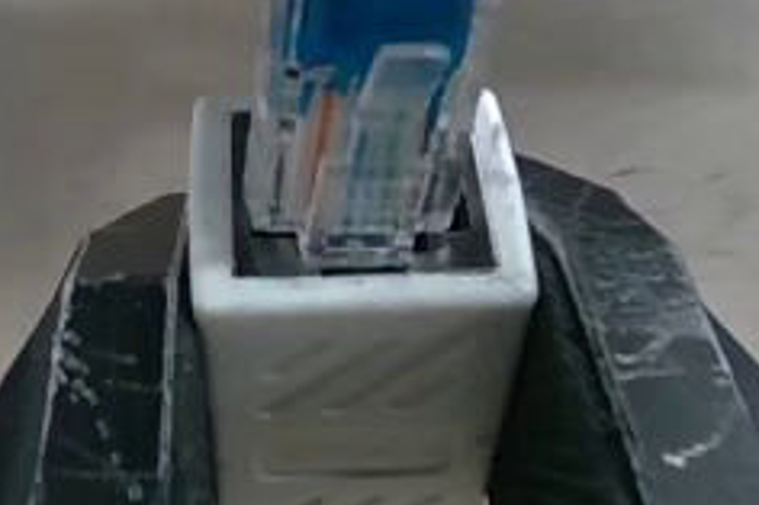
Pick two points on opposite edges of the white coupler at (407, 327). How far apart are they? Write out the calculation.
True size: about 1.9 cm
Endpoints: (203, 337), (524, 322)
Size in pixels = sqrt((524 - 203)^2 + (337 - 322)^2) = 321 px
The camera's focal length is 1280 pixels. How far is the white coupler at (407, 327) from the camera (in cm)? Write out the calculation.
Depth = focal length * true size / size in pixels = 1280 * 1.9 / 321 = 7.6 cm
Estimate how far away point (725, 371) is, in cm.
6.8
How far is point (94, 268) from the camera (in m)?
0.078
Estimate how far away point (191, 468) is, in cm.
6.9
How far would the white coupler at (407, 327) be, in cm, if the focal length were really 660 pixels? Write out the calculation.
Depth = focal length * true size / size in pixels = 660 * 1.9 / 321 = 3.9 cm
